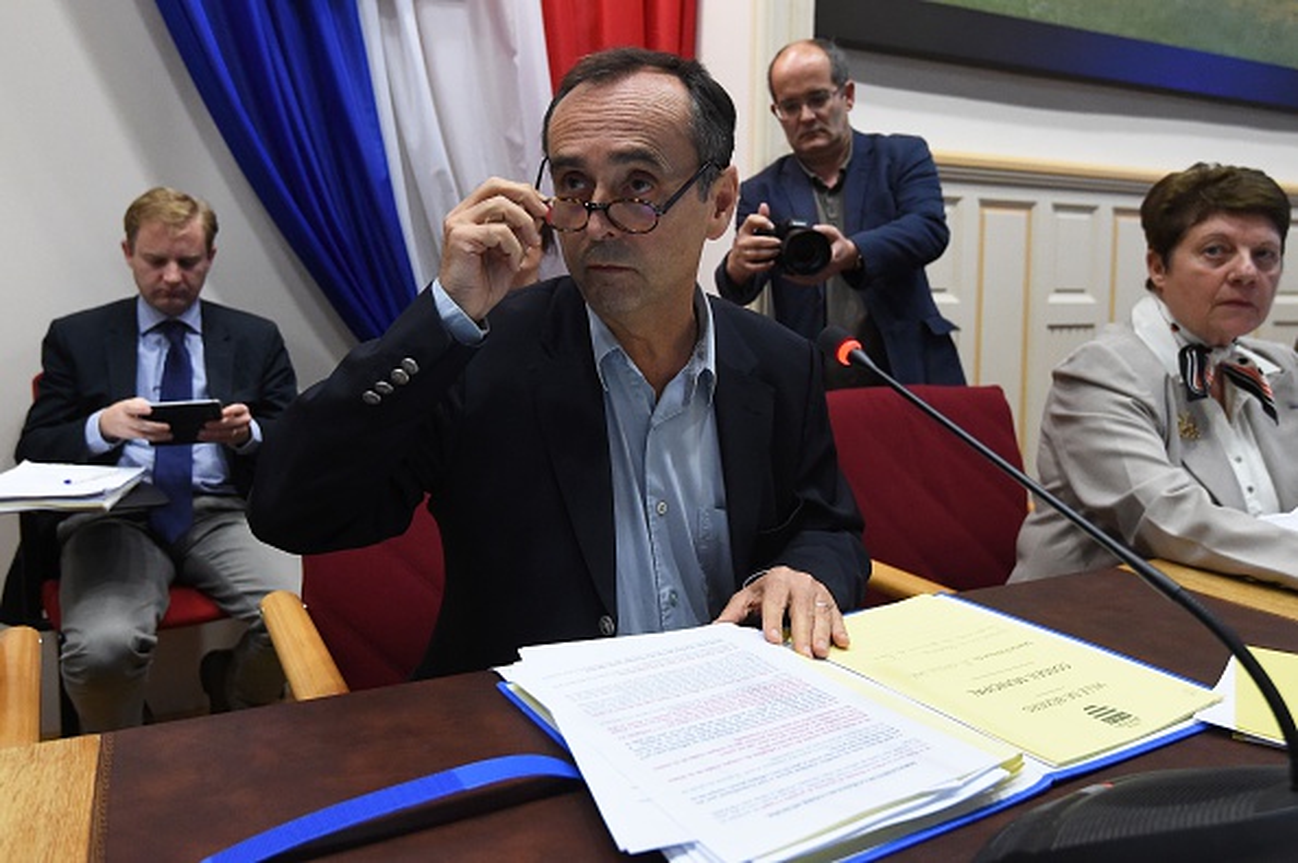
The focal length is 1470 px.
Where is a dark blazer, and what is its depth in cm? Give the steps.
Location: (543, 466)
Edges: (263, 475), (840, 475)
Size in the image = 840 - 263 = 577 px
True size ≈ 58.7 cm
Distance from the camera = focal length × true size / size in the image = 1470 × 58.7 / 577 = 149.5 cm
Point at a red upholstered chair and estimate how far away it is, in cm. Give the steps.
Location: (46, 584)
Edges: (20, 549), (221, 619)
Size in the image = √((221 - 20)² + (619 - 549)²) = 213 px
True size ≈ 34.0 cm
Distance from the camera = focal length × true size / size in the image = 1470 × 34.0 / 213 = 234.6 cm
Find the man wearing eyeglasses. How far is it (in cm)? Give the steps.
Location: (588, 403)
Edges: (536, 643), (658, 53)
Size in the image = √((658 - 536)² + (643 - 53)²) = 602 px
True size ≈ 62.1 cm
Distance from the camera = focal length × true size / size in the image = 1470 × 62.1 / 602 = 151.6 cm
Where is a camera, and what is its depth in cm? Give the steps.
Location: (800, 247)
Edges: (757, 232), (827, 265)
Size in the image = √((827 - 757)² + (265 - 232)²) = 77 px
True size ≈ 12.1 cm
Distance from the camera = focal length × true size / size in the image = 1470 × 12.1 / 77 = 231.0 cm
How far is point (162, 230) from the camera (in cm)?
248.9
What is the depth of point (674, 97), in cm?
154.1
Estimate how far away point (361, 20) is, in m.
2.64
